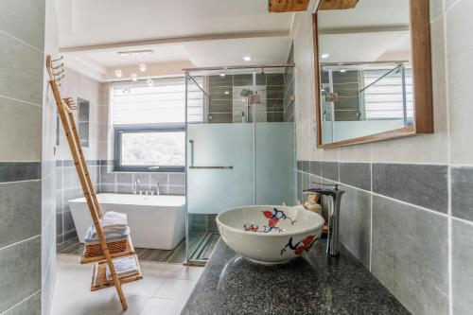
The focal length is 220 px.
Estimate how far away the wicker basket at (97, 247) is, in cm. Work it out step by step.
Endpoints: (84, 251), (128, 245)
Real size ≈ 36.3 cm
Apparent size = sqrt((128 - 84)^2 + (251 - 245)^2) = 44 px
Distance from the camera = focal length * real size / apparent size = 220 * 36.3 / 44 = 181.5 cm
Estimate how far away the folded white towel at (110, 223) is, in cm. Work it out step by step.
Endpoints: (87, 231), (128, 227)
Real size ≈ 34.3 cm
Apparent size = sqrt((128 - 87)^2 + (231 - 227)^2) = 41 px
Distance from the camera = focal length * real size / apparent size = 220 * 34.3 / 41 = 184.0 cm
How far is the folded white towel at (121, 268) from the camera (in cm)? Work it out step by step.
Endpoints: (105, 271), (139, 264)
Real size ≈ 31.0 cm
Apparent size = sqrt((139 - 105)^2 + (271 - 264)^2) = 35 px
Distance from the camera = focal length * real size / apparent size = 220 * 31.0 / 35 = 194.9 cm
